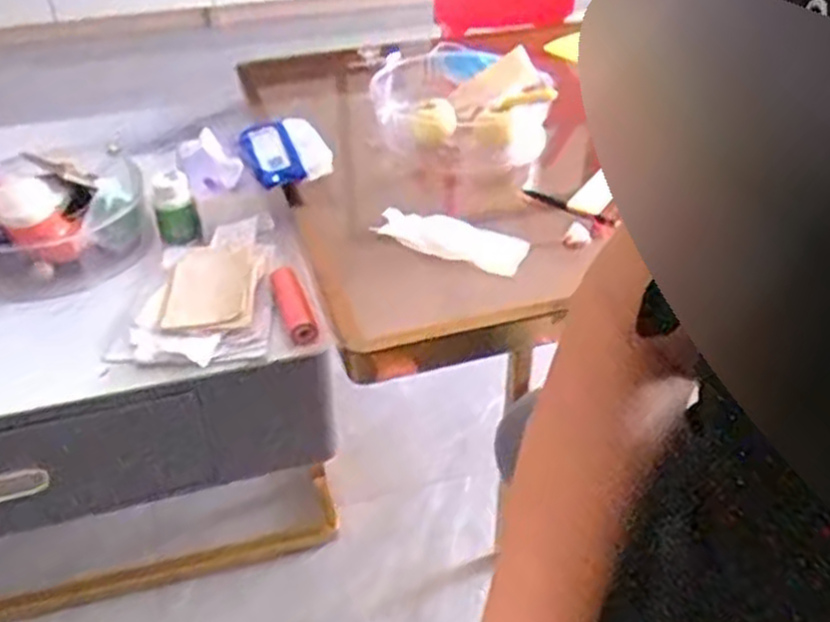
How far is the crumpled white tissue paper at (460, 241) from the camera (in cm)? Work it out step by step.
Edge pixels: (382, 215), (526, 257)
Actual size ≈ 16.9 cm
Size in pixels = √((526 - 382)² + (257 - 215)²) = 150 px
Focal length ≈ 780 px
Depth = focal length × actual size / size in pixels = 780 × 16.9 / 150 = 87.9 cm
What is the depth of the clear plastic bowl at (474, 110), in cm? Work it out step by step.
Edge pixels: (369, 98), (556, 98)
Actual size ≈ 26.3 cm
Size in pixels = 556 - 369 = 187 px
Depth = focal length × actual size / size in pixels = 780 × 26.3 / 187 = 109.7 cm
